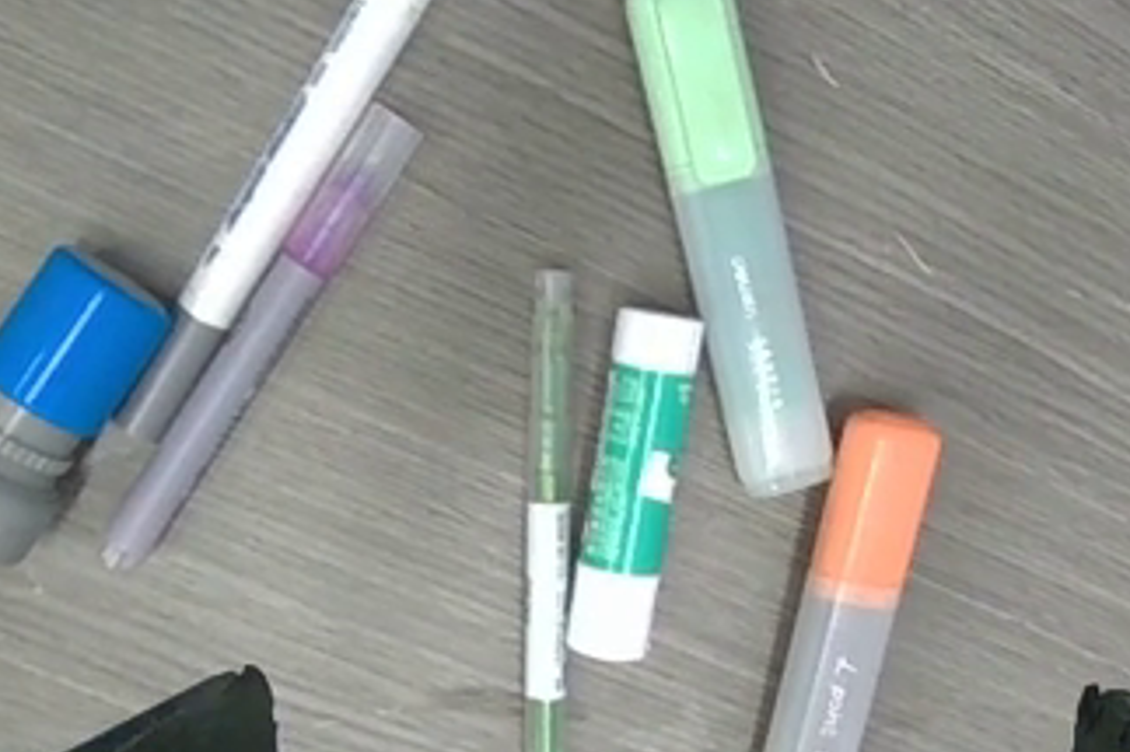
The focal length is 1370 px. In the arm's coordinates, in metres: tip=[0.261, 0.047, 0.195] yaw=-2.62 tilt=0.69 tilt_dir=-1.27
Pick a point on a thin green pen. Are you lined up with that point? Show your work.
Thin green pen: at (554, 288)
Spot straight below the gripper: (546, 474)
Offset right in the image ~ 0.002 m
Offset up in the image ~ 0.042 m
Image right, in the arm's axes = (cos(yaw), sin(yaw)) = (cos(-2.62), sin(-2.62)) = (-0.867, -0.498)
Image up, in the arm's axes = (-sin(yaw), cos(yaw)) = (0.498, -0.867)
Move = offset right * image right + offset up * image up = 0.002 * (-0.867, -0.498) + 0.042 * (0.498, -0.867) = (0.019, -0.037) m
Goal = tip + move = (0.261, 0.047) + (0.019, -0.037) = (0.280, 0.010) m
Length of the move = sqrt(0.019**2 + (-0.037)**2) = 0.042 m
Lined up (within 0.02 m)? 0.042 >= 0.02, so no
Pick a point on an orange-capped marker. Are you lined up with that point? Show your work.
Orange-capped marker: at (886, 456)
Spot straight below the gripper: (546, 474)
Offset right in the image ~ 0.079 m
Offset up in the image ~ 0.004 m
Image right, in the arm's axes = (cos(yaw), sin(yaw)) = (cos(-2.62), sin(-2.62)) = (-0.867, -0.498)
Image up, in the arm's axes = (-sin(yaw), cos(yaw)) = (0.498, -0.867)
Move = offset right * image right + offset up * image up = 0.079 * (-0.867, -0.498) + 0.004 * (0.498, -0.867) = (-0.067, -0.043) m
Goal = tip + move = (0.261, 0.047) + (-0.067, -0.043) = (0.194, 0.004) m
Length of the move = sqrt((-0.067)**2 + (-0.043)**2) = 0.080 m
Lined up (within 0.02 m)? 0.080 >= 0.02, so no
